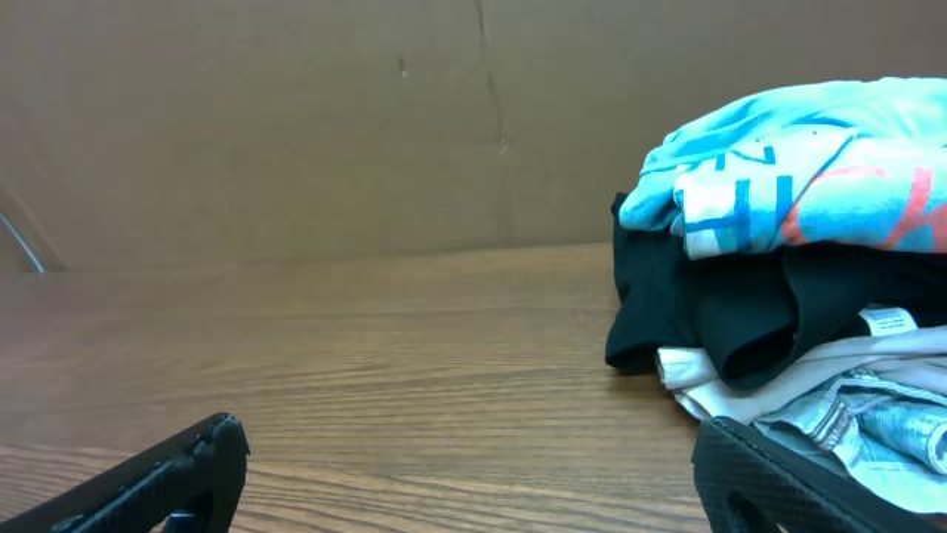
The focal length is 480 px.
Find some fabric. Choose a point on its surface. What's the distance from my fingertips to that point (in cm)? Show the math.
Where the fingertips would meet: pixel (468, 440), depth: about 9.5 cm
Fabric: pixel (761, 305), depth: about 27.7 cm
Forward = object depth - fingertip depth = 27.7 - 9.5 = 18.2 cm
Right of the fingertips: about 17.0 cm
Down from the fingertips: about -1.1 cm
Distance = sqrt(forward^2 + right^2 + down^2) = sqrt(18.2^2 + 17.0^2 + (-1.1)^2) = 24.9 cm
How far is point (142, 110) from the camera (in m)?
0.65
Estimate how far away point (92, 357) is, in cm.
54.9
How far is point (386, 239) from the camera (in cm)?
68.0
